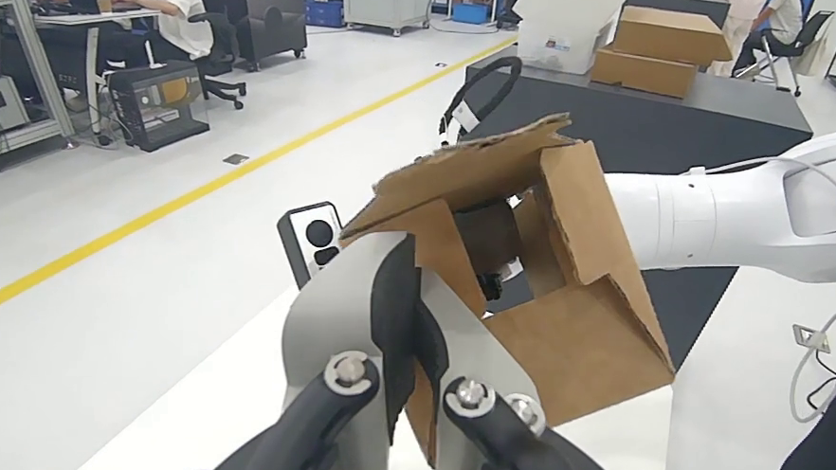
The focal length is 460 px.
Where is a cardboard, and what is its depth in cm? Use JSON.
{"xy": [612, 66], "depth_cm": 100.3}
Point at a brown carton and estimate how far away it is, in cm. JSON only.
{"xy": [667, 35], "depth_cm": 93.1}
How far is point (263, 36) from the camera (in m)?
4.015
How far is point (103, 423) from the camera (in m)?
1.297
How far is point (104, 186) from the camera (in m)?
2.359
